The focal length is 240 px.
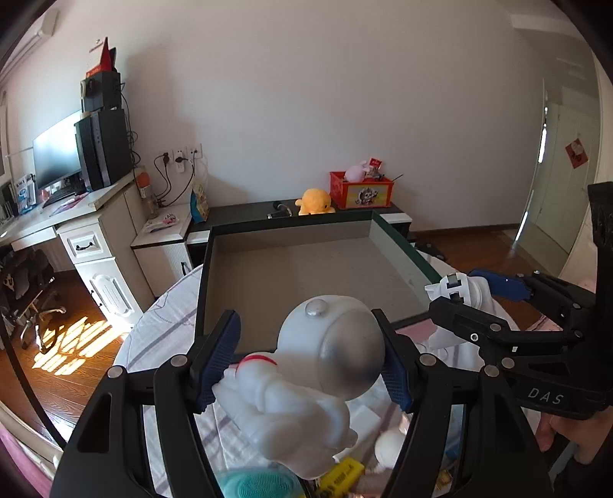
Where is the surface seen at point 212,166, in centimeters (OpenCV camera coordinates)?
(-50.2, -48.7, 121.0)

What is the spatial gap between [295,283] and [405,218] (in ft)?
3.67

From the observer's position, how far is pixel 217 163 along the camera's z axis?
121.1 cm

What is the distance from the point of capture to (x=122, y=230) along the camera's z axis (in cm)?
86.9

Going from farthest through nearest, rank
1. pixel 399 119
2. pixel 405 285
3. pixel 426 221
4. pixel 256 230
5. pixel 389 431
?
pixel 426 221, pixel 399 119, pixel 256 230, pixel 405 285, pixel 389 431

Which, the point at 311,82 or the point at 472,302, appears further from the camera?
the point at 311,82

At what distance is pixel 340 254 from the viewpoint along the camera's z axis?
391 mm

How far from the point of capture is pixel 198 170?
1.20 meters

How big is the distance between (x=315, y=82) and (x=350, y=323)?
4.542ft

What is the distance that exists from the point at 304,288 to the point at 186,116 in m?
1.22

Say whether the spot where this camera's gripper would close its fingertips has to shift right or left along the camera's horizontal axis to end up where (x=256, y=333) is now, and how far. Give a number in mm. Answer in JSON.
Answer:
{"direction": "left", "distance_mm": 51}

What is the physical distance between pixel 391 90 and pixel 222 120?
1.04m

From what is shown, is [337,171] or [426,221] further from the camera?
[426,221]

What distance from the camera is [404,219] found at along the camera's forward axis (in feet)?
4.03

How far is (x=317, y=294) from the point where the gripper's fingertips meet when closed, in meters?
0.19

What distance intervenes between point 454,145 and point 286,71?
1358 mm

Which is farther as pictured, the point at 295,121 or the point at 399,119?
the point at 399,119

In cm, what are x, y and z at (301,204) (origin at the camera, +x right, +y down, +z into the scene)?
(0.2, -24.9, 122.8)

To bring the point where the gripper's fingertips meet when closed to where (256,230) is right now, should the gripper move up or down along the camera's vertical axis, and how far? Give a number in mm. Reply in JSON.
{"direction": "up", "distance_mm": 70}

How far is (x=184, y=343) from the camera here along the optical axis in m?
0.24

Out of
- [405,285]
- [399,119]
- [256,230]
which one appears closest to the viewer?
[405,285]

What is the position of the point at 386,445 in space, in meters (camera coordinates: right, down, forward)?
(0.068, 0.154, 0.132)

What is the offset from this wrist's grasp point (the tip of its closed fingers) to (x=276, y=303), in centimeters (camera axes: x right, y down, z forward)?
(-3.2, 3.2, 17.0)

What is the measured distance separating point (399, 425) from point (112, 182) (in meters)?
1.29

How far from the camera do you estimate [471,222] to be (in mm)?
1924

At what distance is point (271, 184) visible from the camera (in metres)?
1.35

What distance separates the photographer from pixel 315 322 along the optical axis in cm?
8.9
